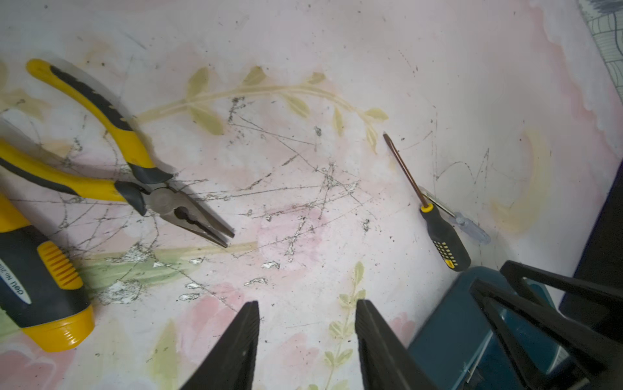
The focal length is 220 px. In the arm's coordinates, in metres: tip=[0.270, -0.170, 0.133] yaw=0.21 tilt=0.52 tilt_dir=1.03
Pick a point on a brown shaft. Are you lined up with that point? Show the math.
Brown shaft: pixel (388, 140)
Where the gripper would land: (261, 236)
Gap right in the picture ≈ 0.140 m
Gap up in the picture ≈ 0.089 m
Picture right, in the arm's axes = (cos(yaw), sin(yaw)) = (cos(0.21), sin(0.21)) = (0.978, 0.208)
Picture up, in the arm's axes = (-sin(yaw), cos(yaw)) = (-0.208, 0.978)
Move = gap right × picture right + gap up × picture up = 0.140 × (0.978, 0.208) + 0.089 × (-0.208, 0.978) = (0.118, 0.116) m
New position = tip + move = (0.270, -0.170) + (0.118, 0.116) = (0.388, -0.054) m
Distance to move = √(0.118² + 0.116²) = 0.165 m
Lined up (within 0.02 m)? 0.165 ≥ 0.02, so no
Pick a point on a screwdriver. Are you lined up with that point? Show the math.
Screwdriver: pixel (442, 233)
Where the gripper would land: (261, 236)
Gap right in the picture ≈ 0.209 m
Gap up in the picture ≈ -0.012 m
Picture right, in the arm's axes = (cos(yaw), sin(yaw)) = (cos(0.21), sin(0.21)) = (0.978, 0.208)
Picture up, in the arm's axes = (-sin(yaw), cos(yaw)) = (-0.208, 0.978)
Move = gap right × picture right + gap up × picture up = 0.209 × (0.978, 0.208) + (-0.012) × (-0.208, 0.978) = (0.207, 0.032) m
New position = tip + move = (0.270, -0.170) + (0.207, 0.032) = (0.477, -0.138) m
Distance to move = √(0.207² + 0.032²) = 0.209 m
Lined up (within 0.02 m)? 0.209 ≥ 0.02, so no
